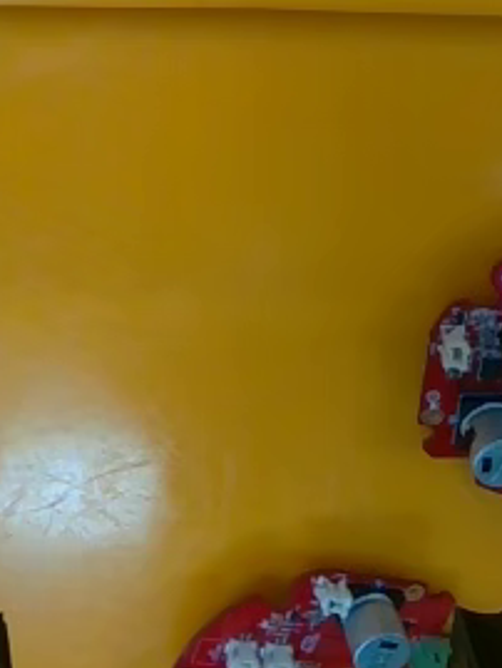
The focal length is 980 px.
Query: Is the separation between pixel 185,249 and the camera under 4 in?
Result: No
Query: What's the distance to pixel 460,428 from the camera position?
Result: About 10.4 in
Query: Pixel 43,480 — depth?
Result: About 11.0 in
Query: More than 6 in between the camera and pixel 180,296?
Result: Yes
Query: Which is nearer to the camera, would you say: pixel 493,555 or pixel 23,112?
Result: Pixel 23,112
Query: Work out how far pixel 98,237 is from pixel 43,480.
Result: About 3.0 in
Query: From this vantage point, how far off is pixel 98,237?
Result: About 9.6 in
Query: Taking depth into account, what's the distance between pixel 180,296 and pixel 460,428?
Result: About 3.2 in
